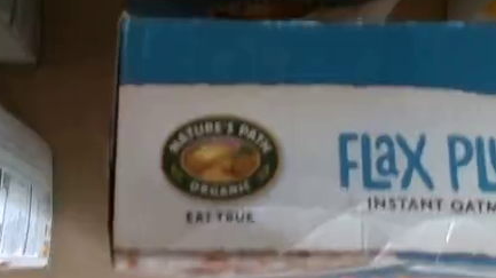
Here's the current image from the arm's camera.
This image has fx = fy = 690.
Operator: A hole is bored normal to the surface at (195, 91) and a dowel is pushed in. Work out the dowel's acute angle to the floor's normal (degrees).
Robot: Roughly 6 deg.
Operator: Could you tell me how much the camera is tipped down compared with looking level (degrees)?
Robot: Roughly 81 deg.
